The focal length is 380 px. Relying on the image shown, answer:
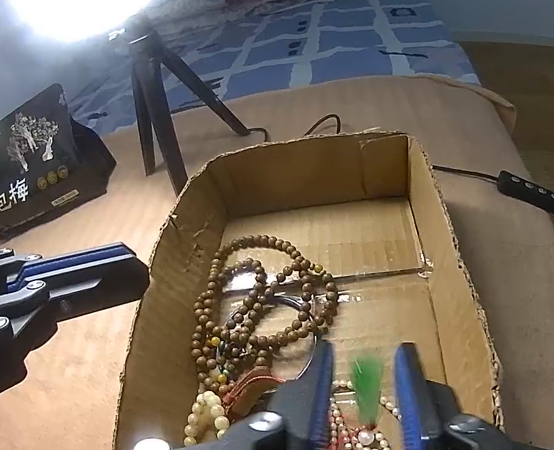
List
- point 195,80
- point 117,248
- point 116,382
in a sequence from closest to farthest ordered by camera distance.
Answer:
point 117,248 → point 116,382 → point 195,80

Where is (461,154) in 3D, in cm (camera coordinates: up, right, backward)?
(7.1, 17.5, -32.6)

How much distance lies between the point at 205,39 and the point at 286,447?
101.0cm

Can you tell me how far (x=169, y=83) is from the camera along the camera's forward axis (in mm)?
708

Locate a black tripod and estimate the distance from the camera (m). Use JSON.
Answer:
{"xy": [161, 117], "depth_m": 0.337}

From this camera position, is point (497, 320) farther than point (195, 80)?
No

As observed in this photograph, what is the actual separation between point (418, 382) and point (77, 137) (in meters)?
0.450

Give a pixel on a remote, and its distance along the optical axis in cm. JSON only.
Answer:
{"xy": [532, 190], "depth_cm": 26.7}

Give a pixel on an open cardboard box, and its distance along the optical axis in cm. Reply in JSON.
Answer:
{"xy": [453, 256], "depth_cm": 17.7}

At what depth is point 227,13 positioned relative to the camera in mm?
970

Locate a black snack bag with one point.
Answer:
(30, 168)

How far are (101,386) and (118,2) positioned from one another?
0.315 m

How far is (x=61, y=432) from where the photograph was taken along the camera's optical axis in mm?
230

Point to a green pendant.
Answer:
[366,387]

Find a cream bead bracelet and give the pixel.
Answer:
(207, 418)

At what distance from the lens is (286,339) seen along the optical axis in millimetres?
225

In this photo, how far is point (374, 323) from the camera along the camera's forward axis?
8.75 inches

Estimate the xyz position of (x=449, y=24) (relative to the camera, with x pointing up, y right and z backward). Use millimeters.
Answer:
(872, 676, -1301)

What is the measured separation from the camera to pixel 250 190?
30.5cm

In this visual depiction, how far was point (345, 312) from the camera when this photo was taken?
0.234 m

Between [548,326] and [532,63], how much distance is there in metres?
1.412

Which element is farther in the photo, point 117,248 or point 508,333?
point 508,333

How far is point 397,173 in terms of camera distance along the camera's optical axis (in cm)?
27.4
